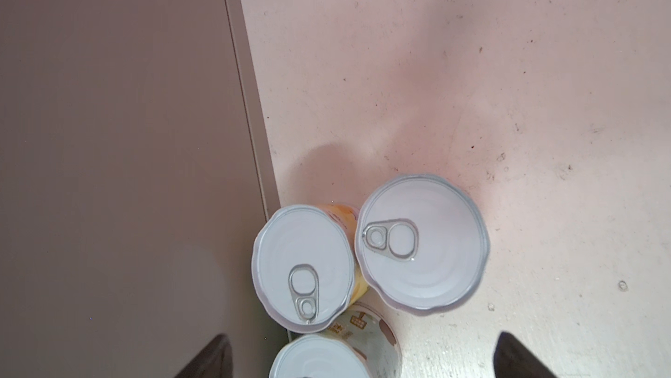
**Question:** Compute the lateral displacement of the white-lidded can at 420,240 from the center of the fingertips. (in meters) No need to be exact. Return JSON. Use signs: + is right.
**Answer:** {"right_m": 0.04}

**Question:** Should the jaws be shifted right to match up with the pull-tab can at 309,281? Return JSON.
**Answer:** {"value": false}

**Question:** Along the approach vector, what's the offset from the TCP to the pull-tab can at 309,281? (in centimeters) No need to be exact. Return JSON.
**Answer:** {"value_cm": 9}

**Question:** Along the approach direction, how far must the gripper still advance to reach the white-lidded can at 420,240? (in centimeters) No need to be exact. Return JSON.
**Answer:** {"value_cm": 8}

